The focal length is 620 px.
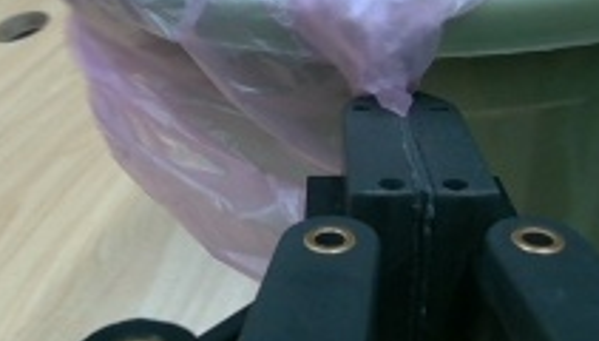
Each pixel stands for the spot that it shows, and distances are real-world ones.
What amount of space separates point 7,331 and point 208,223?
0.184 metres

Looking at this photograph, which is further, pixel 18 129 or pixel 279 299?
pixel 18 129

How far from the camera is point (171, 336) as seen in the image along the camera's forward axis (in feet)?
0.206

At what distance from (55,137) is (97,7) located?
29.9 centimetres

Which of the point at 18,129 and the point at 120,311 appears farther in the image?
the point at 18,129

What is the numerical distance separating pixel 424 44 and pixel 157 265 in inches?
9.97

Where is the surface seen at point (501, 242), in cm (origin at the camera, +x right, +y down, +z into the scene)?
(2.4, 0.9, 7.3)

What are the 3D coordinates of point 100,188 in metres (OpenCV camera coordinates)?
(-0.115, 0.010, 0.370)

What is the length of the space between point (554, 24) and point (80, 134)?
35.9cm

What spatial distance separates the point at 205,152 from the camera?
165 millimetres

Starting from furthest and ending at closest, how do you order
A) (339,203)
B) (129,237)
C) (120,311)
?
(129,237), (120,311), (339,203)

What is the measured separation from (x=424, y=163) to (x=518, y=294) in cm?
2.7

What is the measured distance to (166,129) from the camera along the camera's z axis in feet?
0.543

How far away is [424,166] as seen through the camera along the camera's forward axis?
0.284 ft

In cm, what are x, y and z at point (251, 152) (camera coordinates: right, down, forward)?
(-1.2, -0.5, 15.7)

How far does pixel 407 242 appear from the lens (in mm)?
83

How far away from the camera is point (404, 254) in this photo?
83 mm

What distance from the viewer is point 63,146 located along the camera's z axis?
405mm

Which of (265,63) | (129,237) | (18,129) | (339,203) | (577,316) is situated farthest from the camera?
(18,129)

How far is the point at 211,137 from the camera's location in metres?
0.161

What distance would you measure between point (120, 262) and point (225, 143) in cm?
19.1

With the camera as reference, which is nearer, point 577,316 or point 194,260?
point 577,316

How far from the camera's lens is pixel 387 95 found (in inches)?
4.02
